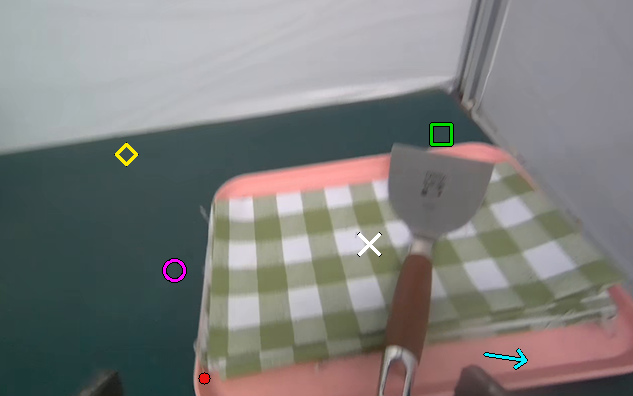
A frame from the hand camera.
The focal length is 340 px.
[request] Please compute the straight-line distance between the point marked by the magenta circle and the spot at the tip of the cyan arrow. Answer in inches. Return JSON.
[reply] {"answer_in": 10.5}
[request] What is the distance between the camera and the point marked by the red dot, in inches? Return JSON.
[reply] {"answer_in": 8.8}
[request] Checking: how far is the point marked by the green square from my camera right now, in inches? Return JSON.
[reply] {"answer_in": 16.3}
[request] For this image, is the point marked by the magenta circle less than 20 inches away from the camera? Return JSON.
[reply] {"answer": true}
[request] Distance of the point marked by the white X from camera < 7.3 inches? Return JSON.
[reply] {"answer": false}
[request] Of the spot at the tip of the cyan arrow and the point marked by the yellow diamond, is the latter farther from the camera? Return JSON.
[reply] {"answer": true}
